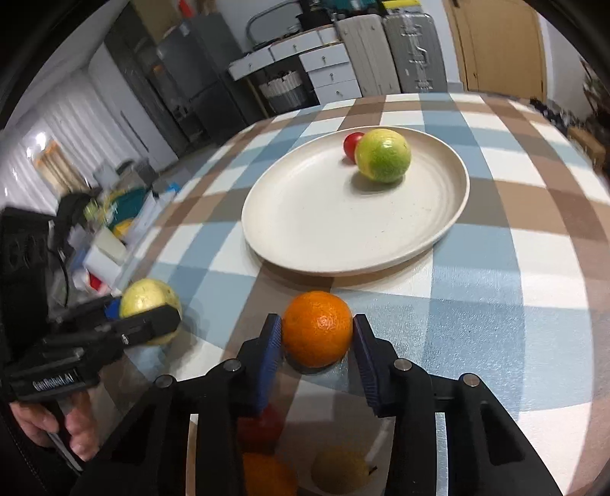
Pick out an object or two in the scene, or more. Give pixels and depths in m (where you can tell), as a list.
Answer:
- orange (317, 328): 0.108 m
- plate (305, 229): 0.196 m
- yellowish pear-like fruit (341, 473)

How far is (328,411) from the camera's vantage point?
0.111m

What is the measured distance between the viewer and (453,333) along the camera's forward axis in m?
0.112

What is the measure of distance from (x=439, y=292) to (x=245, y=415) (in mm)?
123

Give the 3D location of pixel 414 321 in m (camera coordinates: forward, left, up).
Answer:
(0.125, -0.057, -0.033)

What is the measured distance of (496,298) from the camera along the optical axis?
11.1 cm

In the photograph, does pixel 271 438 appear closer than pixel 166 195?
Yes

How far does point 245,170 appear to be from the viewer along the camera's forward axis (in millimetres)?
328

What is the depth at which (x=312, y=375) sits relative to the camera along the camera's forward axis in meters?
0.126

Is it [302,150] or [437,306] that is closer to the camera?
[437,306]

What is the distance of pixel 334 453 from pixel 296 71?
6.890 feet

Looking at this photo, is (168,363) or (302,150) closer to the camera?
(168,363)

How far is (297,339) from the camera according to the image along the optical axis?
0.360 feet

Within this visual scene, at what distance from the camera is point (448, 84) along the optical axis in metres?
1.325

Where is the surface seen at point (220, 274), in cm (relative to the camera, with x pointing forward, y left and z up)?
(20.5, 8.9, -1.0)

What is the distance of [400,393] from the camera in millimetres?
68

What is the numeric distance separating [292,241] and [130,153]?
149.49 inches

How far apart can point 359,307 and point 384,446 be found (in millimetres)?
85
